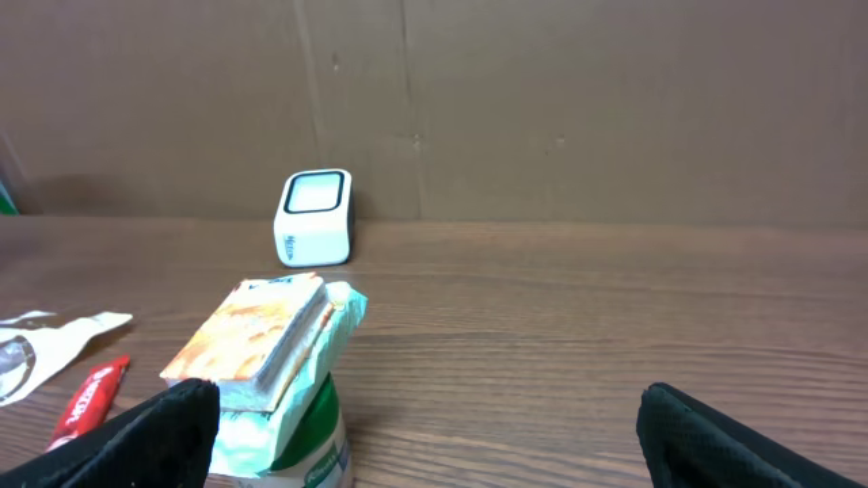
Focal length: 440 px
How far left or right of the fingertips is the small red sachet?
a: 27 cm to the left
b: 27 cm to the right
a
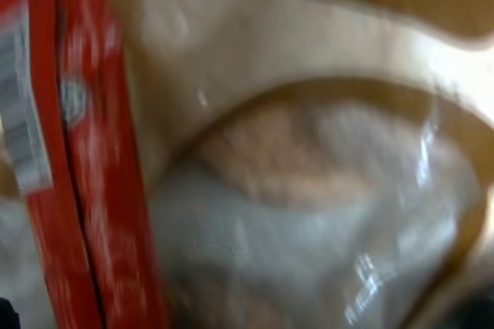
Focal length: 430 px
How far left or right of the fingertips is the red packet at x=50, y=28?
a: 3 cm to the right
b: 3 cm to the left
b
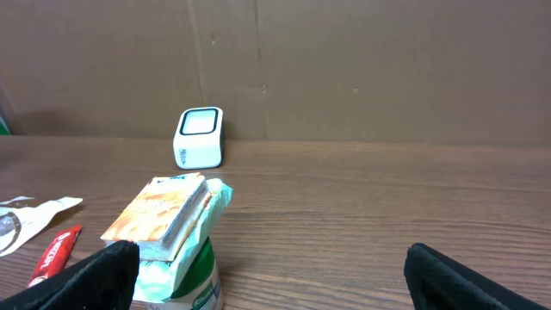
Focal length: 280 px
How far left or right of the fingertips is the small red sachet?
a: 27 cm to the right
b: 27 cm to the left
b
